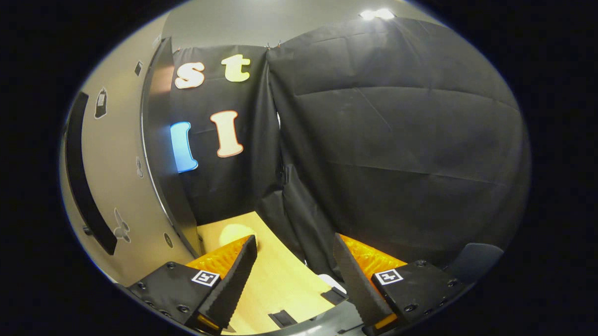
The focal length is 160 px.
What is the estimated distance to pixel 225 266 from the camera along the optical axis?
0.270ft

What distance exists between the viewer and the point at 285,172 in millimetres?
982

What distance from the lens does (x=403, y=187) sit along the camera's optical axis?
1.637 ft

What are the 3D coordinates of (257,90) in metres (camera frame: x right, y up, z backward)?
(-0.278, 0.600, -0.924)

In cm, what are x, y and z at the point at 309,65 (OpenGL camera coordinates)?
(5.9, 61.1, -65.9)

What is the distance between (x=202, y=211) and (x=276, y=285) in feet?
2.185

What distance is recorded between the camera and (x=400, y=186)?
19.98 inches

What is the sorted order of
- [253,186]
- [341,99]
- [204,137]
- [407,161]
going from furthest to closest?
[253,186]
[204,137]
[341,99]
[407,161]

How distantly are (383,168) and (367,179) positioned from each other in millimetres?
86

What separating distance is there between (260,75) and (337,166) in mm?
877

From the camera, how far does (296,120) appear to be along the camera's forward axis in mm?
820

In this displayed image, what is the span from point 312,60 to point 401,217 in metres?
0.939

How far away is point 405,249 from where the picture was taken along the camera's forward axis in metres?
0.498

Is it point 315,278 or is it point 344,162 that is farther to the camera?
point 344,162

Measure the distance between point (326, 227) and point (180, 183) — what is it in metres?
0.801

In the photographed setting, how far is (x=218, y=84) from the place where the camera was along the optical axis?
76.0cm

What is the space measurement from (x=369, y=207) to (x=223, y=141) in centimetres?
88.1

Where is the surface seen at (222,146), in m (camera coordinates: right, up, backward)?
(-0.454, 0.148, -0.851)

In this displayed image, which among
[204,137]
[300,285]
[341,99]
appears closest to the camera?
[300,285]

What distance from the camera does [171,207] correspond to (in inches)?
12.20

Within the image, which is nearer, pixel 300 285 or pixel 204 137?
pixel 300 285

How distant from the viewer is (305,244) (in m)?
0.936

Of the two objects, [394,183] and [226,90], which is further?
[226,90]
